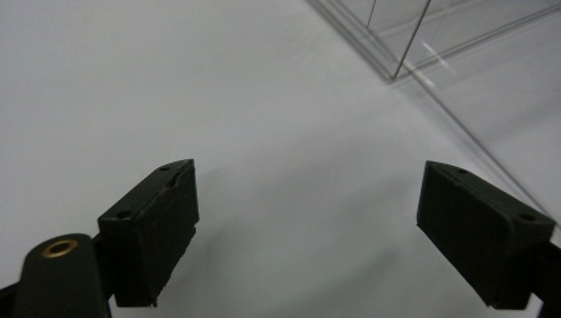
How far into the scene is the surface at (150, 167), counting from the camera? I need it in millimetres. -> 128 millimetres
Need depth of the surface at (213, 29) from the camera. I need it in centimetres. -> 17.5 centimetres
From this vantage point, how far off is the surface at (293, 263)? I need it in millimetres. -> 108 millimetres
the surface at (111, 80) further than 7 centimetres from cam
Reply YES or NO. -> YES
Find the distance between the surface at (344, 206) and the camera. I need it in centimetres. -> 12.0 centimetres
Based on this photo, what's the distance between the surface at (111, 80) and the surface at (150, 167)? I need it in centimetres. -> 6.3 centimetres
